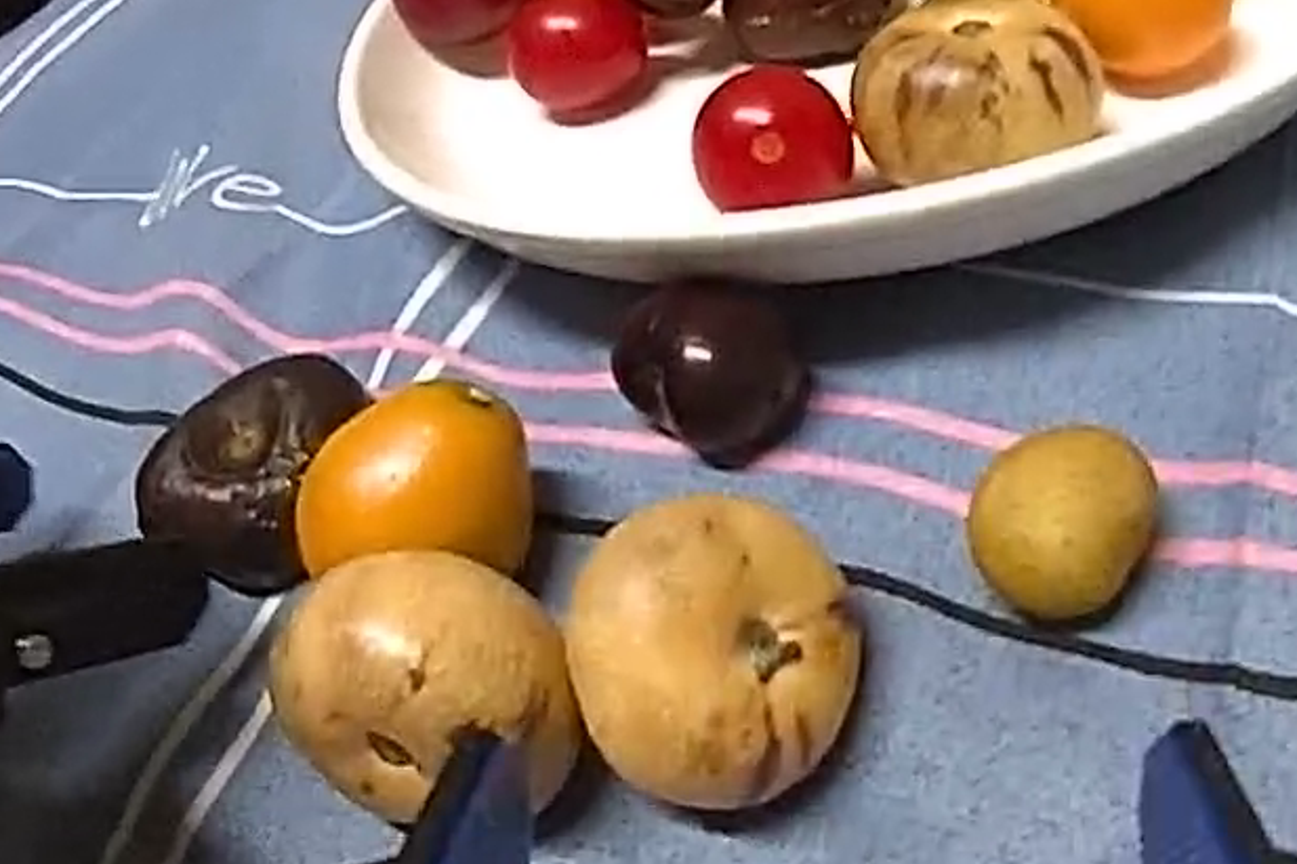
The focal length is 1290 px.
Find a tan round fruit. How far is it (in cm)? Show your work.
Pixel: (711, 633)
Endpoints: (713, 495), (713, 810)
Span in pixels = 810 - 495 = 315 px
Physical span ≈ 4.1 cm
Distance = focal length * physical span / span in pixels = 1290 * 4.1 / 315 = 16.8 cm
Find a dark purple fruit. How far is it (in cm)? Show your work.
Pixel: (711, 368)
Endpoints: (646, 298), (784, 436)
Span in pixels = sqrt((784 - 646)^2 + (436 - 298)^2) = 195 px
Physical span ≈ 3.3 cm
Distance = focal length * physical span / span in pixels = 1290 * 3.3 / 195 = 21.8 cm
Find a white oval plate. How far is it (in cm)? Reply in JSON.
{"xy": [629, 225], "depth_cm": 20.7}
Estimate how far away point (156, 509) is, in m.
0.21
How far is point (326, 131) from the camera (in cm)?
33.2
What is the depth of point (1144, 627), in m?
0.18
